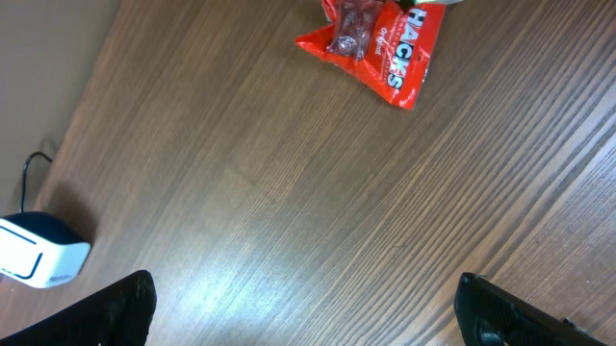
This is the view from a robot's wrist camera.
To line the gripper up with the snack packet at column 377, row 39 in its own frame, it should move 8 cm to the right and 6 cm up.
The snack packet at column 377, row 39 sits 32 cm from the gripper's fingertips.
